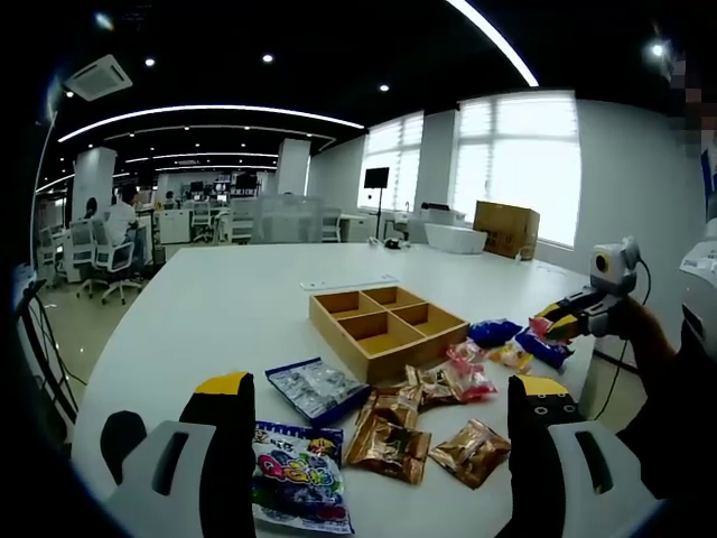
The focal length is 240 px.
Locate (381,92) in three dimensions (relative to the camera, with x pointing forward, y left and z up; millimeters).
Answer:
(3097, -71, 2926)

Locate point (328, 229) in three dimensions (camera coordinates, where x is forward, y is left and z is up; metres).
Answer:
(3.389, 0.711, 0.595)

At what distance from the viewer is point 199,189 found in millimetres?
4836

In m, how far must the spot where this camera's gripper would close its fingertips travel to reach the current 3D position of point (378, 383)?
0.180

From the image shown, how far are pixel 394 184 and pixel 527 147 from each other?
2387 millimetres

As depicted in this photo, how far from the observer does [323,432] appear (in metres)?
0.180

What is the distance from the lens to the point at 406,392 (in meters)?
0.234

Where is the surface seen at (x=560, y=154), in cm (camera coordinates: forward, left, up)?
(169.4, -193.5, 121.8)

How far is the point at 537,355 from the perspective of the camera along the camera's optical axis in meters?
0.338

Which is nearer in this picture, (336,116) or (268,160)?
(336,116)

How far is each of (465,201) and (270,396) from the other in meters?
3.093

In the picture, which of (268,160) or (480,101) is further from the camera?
(268,160)

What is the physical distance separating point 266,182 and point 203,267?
616.8 centimetres

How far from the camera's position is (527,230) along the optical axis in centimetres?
145.6

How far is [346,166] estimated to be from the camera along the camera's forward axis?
5.077 metres

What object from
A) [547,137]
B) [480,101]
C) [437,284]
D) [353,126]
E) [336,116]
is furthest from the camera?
[353,126]

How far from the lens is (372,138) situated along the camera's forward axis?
4.383 meters

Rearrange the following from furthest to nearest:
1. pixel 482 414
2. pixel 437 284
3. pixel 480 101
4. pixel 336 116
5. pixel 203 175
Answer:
pixel 203 175, pixel 336 116, pixel 480 101, pixel 437 284, pixel 482 414

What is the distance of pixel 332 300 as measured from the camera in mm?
441

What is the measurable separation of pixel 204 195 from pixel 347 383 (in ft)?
22.875

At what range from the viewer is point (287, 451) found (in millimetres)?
145

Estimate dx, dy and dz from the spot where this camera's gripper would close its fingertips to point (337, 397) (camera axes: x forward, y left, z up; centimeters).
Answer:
(9.0, 3.8, -8.0)

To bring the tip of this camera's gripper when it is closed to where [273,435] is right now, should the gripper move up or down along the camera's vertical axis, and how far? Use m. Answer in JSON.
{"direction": "down", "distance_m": 0.096}

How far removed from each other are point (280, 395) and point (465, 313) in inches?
17.28

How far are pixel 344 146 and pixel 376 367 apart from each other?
5.839 meters

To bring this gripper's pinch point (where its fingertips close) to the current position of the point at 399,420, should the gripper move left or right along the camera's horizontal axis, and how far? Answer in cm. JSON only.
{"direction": "right", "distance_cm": 2.5}
